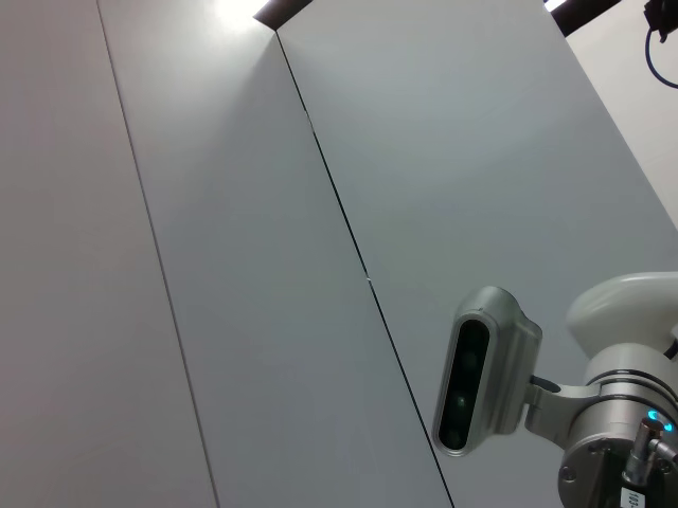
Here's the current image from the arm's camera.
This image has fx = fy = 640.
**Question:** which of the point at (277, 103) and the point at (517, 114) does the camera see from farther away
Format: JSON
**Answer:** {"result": "point at (277, 103)"}

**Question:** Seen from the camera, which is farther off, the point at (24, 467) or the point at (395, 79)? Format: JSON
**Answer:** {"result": "point at (395, 79)"}

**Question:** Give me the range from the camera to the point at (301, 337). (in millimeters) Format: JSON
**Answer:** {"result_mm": 799}

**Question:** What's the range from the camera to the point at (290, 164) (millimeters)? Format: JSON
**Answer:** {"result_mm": 978}

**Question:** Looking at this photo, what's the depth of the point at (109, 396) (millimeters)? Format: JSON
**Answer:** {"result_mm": 547}

